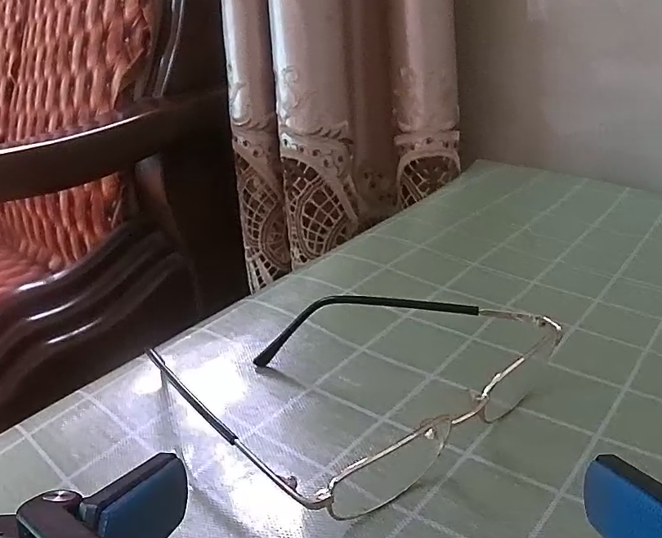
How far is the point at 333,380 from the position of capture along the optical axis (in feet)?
0.824

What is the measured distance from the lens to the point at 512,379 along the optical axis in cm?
24.0

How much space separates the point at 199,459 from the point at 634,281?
24.1 cm

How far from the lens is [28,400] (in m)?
0.536

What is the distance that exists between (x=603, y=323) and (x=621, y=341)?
0.016 m

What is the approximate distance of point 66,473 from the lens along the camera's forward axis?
208 mm

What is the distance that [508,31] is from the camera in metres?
0.516

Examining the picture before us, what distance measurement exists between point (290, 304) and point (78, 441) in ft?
0.424

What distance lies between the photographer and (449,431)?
0.216 meters

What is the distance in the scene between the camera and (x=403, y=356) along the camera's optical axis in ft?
0.859

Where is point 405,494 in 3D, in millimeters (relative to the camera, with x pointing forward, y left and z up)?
(189, -24, -73)

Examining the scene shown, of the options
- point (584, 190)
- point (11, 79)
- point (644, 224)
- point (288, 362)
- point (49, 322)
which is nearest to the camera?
point (288, 362)

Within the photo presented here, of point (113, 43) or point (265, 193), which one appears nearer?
point (265, 193)

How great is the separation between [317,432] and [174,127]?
0.439 meters

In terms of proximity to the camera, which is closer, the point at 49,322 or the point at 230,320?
the point at 230,320

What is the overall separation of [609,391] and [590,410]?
0.61 inches

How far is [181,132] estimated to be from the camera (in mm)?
591

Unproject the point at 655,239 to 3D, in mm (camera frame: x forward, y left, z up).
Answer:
(352, -207, 21)

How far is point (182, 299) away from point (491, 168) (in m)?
0.355

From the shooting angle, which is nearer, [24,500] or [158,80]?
[24,500]

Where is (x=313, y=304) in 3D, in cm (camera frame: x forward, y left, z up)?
(28.6, 0.8, -1.7)

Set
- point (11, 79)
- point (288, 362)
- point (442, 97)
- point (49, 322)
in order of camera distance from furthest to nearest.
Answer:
1. point (11, 79)
2. point (49, 322)
3. point (442, 97)
4. point (288, 362)

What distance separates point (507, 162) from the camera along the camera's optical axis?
56.6 cm
